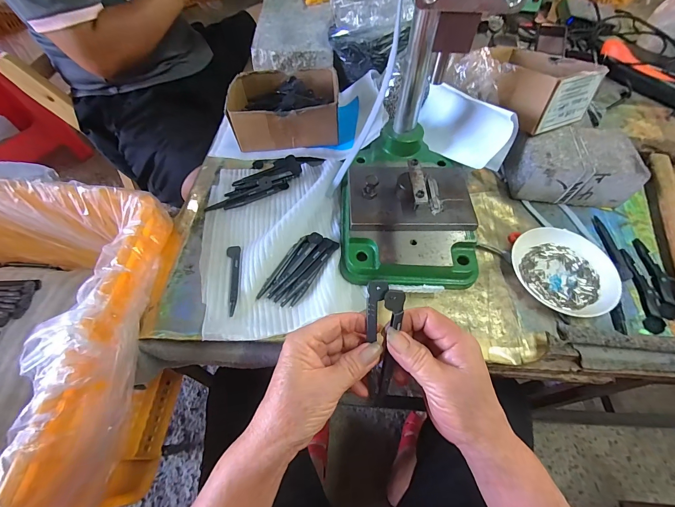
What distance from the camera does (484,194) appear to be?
463 millimetres

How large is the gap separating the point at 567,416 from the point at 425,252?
662 mm

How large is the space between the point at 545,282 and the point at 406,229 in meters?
0.181

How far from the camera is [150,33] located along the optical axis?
583mm

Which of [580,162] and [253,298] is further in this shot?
[580,162]

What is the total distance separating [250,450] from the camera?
21.6 cm

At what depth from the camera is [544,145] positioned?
1.419 ft

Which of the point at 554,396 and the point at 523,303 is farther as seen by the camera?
the point at 554,396

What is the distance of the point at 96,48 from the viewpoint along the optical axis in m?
0.536

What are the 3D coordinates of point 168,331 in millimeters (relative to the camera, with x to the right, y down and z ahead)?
(-181, 83, 339)

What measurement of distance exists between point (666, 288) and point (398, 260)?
1.052 feet

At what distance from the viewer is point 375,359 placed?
0.825 ft

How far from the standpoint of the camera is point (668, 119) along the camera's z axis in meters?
0.566

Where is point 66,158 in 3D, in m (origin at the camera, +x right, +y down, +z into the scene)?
(-0.977, -0.342, 1.146)

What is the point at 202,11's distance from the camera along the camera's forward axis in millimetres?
1826

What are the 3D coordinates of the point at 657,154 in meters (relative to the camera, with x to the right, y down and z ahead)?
(0.480, -0.149, 0.477)

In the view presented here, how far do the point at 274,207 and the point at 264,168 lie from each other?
84 millimetres

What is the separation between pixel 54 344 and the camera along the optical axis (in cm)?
29.7

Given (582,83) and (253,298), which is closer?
(253,298)

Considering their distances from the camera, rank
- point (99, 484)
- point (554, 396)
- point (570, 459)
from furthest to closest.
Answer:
point (570, 459) > point (554, 396) > point (99, 484)

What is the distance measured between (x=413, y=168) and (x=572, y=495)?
0.816m

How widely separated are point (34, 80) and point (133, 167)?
0.227m

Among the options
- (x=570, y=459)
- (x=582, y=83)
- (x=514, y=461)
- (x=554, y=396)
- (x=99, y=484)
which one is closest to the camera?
(x=514, y=461)
